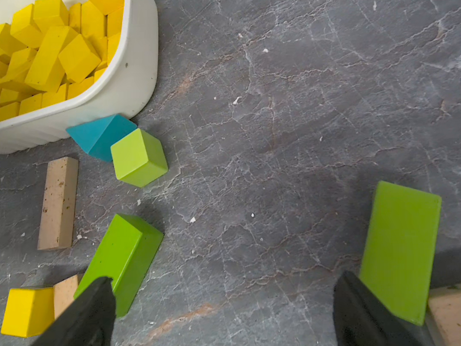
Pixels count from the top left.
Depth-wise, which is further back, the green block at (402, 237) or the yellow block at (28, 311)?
yellow block
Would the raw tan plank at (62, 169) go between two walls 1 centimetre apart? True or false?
false
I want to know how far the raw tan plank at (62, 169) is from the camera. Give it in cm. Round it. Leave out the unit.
27
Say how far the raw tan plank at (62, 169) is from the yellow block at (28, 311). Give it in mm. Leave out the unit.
107
